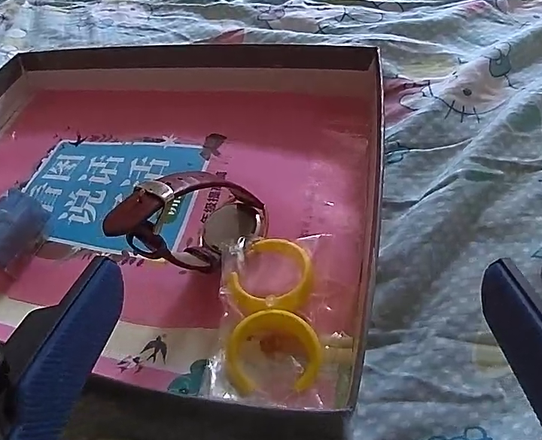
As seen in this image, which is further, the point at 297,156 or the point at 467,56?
the point at 467,56

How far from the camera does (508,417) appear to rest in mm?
160

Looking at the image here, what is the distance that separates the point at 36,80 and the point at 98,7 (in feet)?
0.56

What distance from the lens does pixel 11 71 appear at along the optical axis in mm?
337

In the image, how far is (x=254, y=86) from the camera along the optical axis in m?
0.32

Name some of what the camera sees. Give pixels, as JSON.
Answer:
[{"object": "yellow rings", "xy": [279, 301]}]

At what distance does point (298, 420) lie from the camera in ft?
0.51

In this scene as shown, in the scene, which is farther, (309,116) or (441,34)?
(441,34)

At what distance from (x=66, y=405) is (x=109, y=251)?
6.50 inches

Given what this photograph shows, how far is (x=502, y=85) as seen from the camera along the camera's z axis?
282mm

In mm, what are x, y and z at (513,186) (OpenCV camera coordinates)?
(133, -15, 229)

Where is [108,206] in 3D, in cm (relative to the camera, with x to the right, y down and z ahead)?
(-9.7, -0.6, 26.4)

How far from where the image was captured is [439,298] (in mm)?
203

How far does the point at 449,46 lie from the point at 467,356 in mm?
252

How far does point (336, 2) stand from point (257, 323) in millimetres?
333

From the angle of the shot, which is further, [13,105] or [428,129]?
[13,105]

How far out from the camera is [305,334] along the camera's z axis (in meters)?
0.18

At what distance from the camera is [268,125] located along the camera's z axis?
294 millimetres
